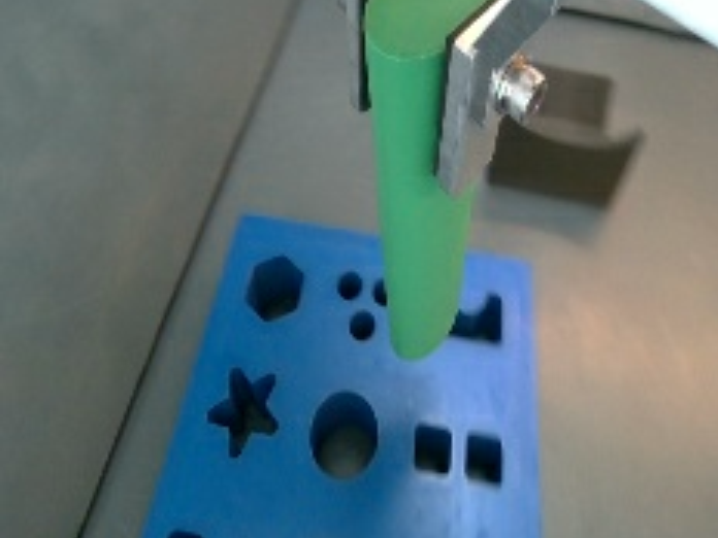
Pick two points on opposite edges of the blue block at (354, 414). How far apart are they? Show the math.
Physical size ≈ 22.9 cm
Edge pixels: (181, 414), (536, 414)
Size in pixels = 536 − 181 = 355 px
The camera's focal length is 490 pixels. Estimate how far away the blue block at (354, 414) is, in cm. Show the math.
Depth = focal length × physical size ÷ size in pixels = 490 × 22.9 ÷ 355 = 31.6 cm
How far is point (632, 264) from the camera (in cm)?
42.9
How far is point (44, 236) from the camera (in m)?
0.328
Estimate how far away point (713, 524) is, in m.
0.332
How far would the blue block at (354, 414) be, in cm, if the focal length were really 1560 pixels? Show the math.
Depth = focal length × physical size ÷ size in pixels = 1560 × 22.9 ÷ 355 = 100.6 cm
